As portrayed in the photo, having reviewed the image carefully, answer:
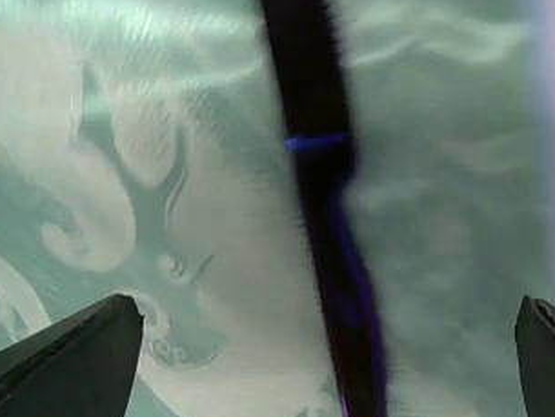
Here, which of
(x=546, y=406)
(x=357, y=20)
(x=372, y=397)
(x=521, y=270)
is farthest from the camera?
(x=372, y=397)

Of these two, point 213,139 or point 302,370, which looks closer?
point 213,139

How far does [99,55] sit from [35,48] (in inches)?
0.66

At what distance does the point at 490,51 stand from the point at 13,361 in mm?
134

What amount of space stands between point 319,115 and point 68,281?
0.095m

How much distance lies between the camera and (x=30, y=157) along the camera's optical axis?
210 millimetres

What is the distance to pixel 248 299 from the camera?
220mm

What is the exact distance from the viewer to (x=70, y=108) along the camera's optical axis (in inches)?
7.97

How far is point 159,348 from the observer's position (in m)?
0.233

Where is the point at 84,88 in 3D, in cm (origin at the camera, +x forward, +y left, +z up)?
(20.0, 5.1, 3.2)

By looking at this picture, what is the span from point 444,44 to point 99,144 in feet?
0.323

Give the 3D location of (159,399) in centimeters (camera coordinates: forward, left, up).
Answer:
(24.1, 3.9, -6.4)

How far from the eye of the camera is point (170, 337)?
230 millimetres

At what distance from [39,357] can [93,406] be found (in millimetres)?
23

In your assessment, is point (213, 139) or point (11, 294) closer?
point (213, 139)

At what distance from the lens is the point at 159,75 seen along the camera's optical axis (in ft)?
0.641

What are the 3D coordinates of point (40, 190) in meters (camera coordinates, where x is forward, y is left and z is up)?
(0.214, 0.068, 0.005)

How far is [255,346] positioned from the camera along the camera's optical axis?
228 millimetres

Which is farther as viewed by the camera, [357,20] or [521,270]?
[521,270]

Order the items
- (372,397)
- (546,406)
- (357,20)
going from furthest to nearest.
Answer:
(372,397), (357,20), (546,406)

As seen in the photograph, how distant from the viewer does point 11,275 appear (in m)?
0.227

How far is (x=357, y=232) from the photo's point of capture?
0.677 ft

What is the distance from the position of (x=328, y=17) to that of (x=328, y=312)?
88mm
